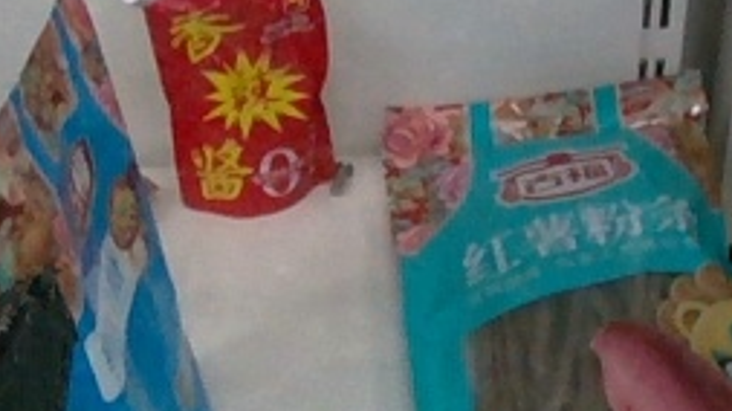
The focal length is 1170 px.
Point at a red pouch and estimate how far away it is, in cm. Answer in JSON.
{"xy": [241, 36], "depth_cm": 65.0}
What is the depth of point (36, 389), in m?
0.091
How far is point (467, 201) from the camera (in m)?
0.665
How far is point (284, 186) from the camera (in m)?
0.696
